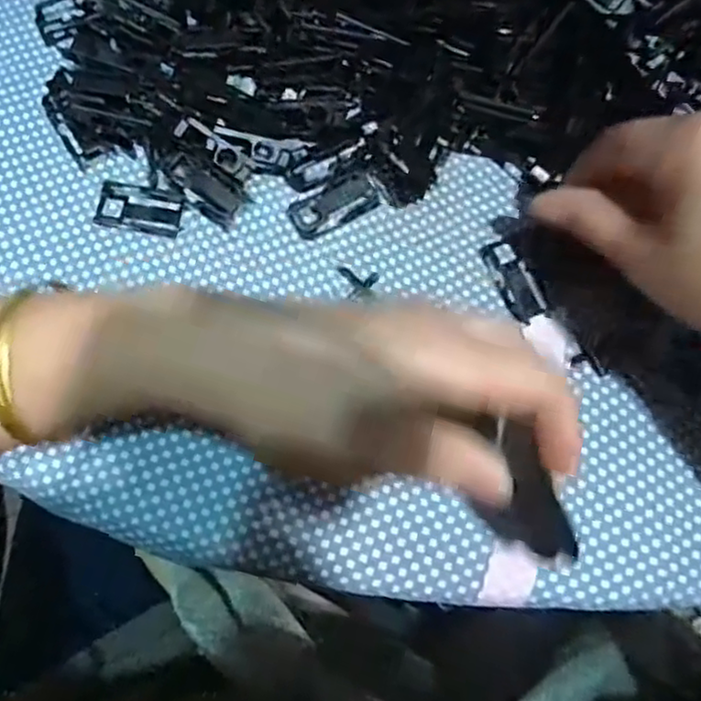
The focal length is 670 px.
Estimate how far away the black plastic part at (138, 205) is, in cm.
30.6
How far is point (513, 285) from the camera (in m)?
0.30
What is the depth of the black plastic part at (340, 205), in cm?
30.8
